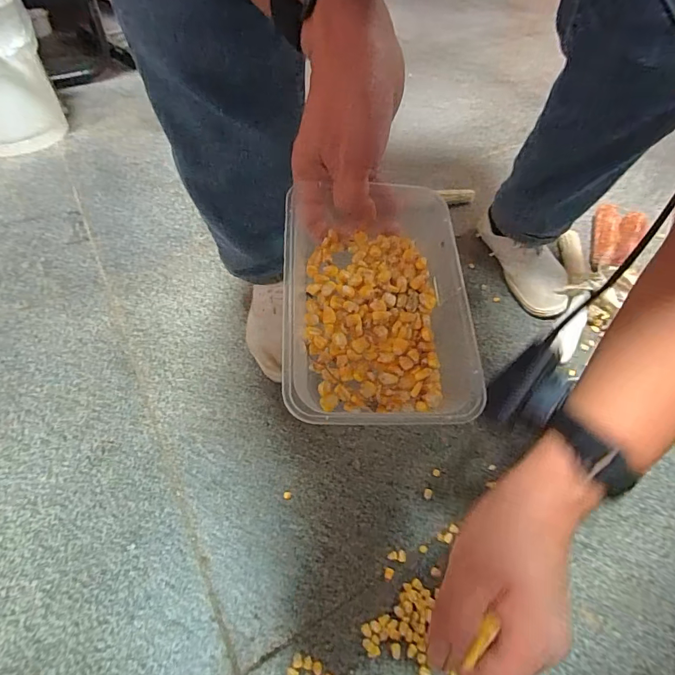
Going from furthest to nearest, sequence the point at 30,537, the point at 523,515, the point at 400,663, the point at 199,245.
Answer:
the point at 199,245 → the point at 30,537 → the point at 400,663 → the point at 523,515

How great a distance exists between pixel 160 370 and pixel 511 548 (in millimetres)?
515

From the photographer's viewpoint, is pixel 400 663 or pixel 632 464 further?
pixel 400 663

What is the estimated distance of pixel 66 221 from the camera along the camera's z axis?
81.4 cm

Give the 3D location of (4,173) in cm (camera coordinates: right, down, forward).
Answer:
(-74.7, -36.9, 92.2)

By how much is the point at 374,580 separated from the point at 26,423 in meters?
0.486

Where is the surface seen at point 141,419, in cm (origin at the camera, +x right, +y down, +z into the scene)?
(-26.0, 10.9, 54.6)

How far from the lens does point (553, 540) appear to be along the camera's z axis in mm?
224

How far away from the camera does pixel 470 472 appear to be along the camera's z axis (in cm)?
50.1

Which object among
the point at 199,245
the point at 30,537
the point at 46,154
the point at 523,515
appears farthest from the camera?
the point at 46,154

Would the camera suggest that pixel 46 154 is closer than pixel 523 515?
No

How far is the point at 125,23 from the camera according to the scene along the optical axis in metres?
0.307

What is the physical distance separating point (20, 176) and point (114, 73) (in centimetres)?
52.9

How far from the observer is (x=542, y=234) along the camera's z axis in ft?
2.069

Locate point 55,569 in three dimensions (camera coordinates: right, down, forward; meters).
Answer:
(-0.300, 0.247, 0.437)

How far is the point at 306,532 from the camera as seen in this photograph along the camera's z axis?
1.505ft

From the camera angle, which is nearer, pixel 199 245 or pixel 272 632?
pixel 272 632

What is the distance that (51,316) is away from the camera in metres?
0.661

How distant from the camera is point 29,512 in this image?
0.474 metres

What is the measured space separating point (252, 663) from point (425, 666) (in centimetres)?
16.2

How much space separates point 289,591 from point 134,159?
3.166ft

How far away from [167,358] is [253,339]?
5.31 inches

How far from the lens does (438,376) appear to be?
9.82 inches
